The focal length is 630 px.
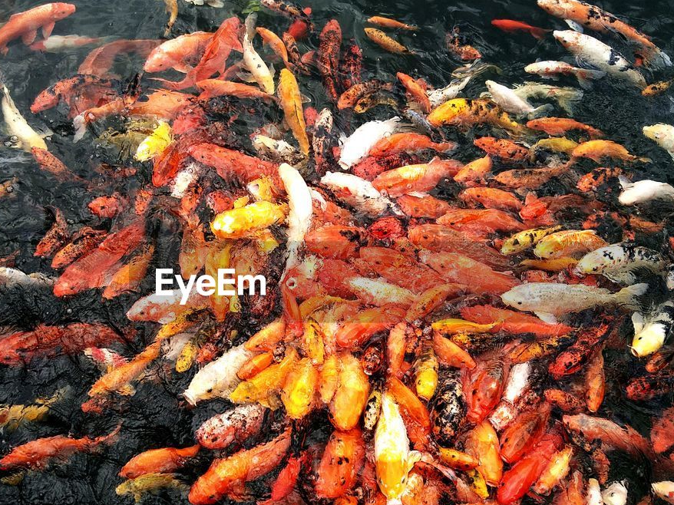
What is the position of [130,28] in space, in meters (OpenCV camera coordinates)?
(-2.35, -2.54, 7.10)

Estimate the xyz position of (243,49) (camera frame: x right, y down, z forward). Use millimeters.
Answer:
(-949, -2042, 6400)

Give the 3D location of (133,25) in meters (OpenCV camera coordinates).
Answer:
(-2.32, -2.58, 7.13)

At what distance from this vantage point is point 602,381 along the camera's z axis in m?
4.61

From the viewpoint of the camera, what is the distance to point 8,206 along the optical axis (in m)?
5.34

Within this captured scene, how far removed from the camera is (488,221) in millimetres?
5394

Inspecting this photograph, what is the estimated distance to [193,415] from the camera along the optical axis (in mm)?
4376

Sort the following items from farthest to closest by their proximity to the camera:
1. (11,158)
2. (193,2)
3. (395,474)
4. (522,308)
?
(193,2), (11,158), (522,308), (395,474)

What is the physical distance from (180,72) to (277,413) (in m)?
4.12

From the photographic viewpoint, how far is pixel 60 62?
6615mm

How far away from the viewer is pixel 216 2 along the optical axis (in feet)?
23.5

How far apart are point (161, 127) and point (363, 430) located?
3297 millimetres

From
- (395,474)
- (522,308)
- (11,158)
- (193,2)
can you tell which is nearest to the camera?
(395,474)

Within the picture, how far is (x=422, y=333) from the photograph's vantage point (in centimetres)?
456

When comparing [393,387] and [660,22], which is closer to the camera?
[393,387]

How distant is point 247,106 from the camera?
6189 mm

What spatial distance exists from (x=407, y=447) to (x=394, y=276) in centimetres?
136

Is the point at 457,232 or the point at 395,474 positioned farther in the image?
the point at 457,232

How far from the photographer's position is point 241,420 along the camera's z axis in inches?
164

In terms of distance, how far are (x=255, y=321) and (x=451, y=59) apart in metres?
4.13

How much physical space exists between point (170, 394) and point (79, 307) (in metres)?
1.07

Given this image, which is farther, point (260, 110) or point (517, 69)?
point (517, 69)

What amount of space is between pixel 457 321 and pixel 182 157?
2.77 metres
